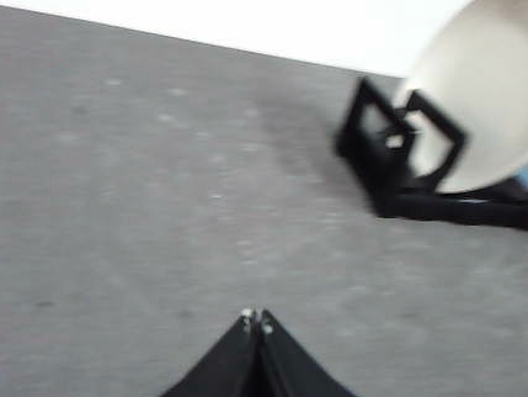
**Question:** In the eye-in-hand camera, how far vertically is the yellow plate at pixel (506,80) from the gripper's approach line? Use a full sentence.
**Answer:** In the gripper's frame, the yellow plate at pixel (506,80) sits relative to its pointing line, up or down, at 0.4 inches up.

**Question:** What's the approach-axis offset to the yellow plate at pixel (506,80) from the fingertips? Use a full sentence.
**Answer:** Along the tool axis, the yellow plate at pixel (506,80) sits beyond the tool tip by 15.3 inches.

**Question:** You're trying to reach the yellow plate at pixel (506,80). Move left or right? Use a full sentence.
**Answer:** To bring the tool in line with the yellow plate at pixel (506,80), nudge it right.

